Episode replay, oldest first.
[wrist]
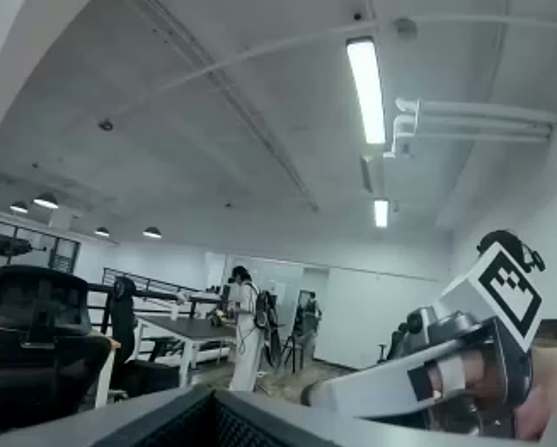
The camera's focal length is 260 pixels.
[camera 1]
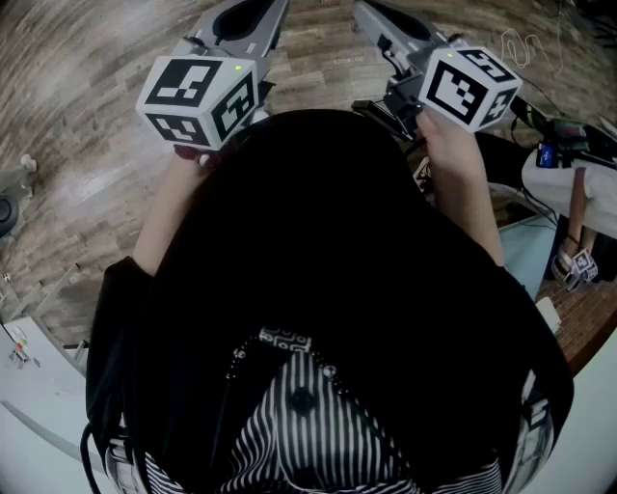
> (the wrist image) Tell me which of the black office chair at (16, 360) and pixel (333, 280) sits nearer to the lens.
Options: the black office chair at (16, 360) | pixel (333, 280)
the black office chair at (16, 360)
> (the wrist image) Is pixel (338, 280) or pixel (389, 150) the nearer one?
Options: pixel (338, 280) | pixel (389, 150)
pixel (389, 150)
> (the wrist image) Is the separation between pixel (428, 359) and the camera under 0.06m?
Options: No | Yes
No
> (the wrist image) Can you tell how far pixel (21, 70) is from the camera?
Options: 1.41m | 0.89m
0.89m
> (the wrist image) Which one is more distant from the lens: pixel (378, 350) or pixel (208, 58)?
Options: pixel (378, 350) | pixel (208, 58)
pixel (378, 350)
